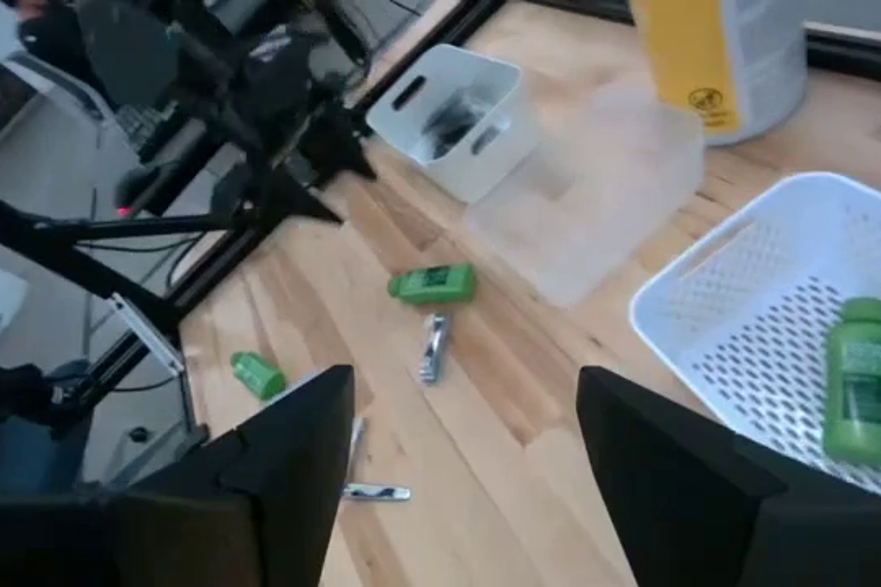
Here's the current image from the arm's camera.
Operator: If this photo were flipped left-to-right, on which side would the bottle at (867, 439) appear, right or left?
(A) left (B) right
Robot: A
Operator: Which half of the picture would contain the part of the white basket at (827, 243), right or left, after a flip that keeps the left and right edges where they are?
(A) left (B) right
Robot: B
